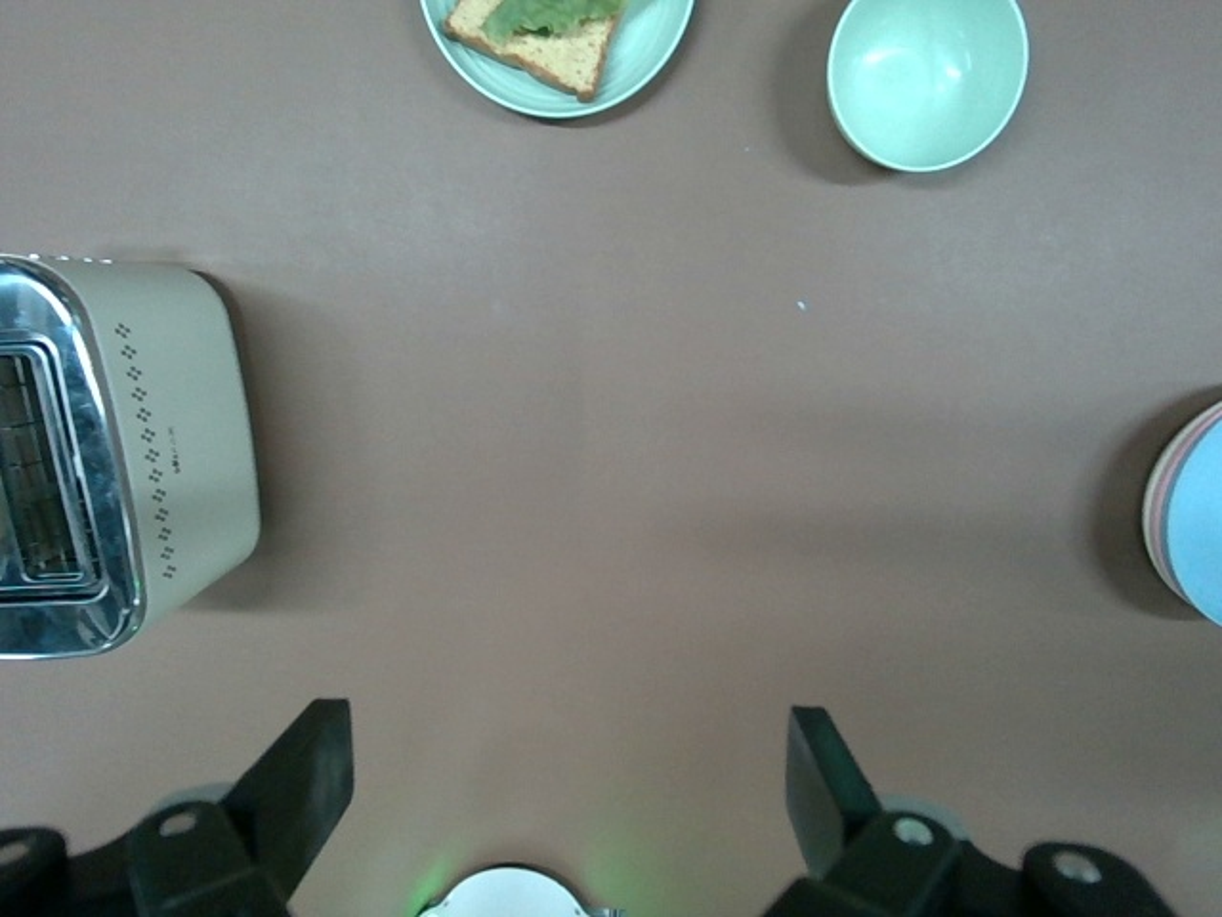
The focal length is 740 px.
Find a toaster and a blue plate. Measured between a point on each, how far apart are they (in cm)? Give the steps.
Toaster: pixel (128, 495), depth ≈ 45.1 cm
Blue plate: pixel (652, 29), depth ≈ 53.0 cm
Offset in the image plane ≈ 46.5 cm
Depth offset = 53.0 - 45.1 = 7.9 cm
Total distance = √(offset in the image plane² + depth offset²) = √(46.5² + 7.9²) = 47.2 cm
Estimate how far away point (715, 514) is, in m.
0.622
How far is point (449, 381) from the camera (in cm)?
60.1
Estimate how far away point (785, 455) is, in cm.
61.0
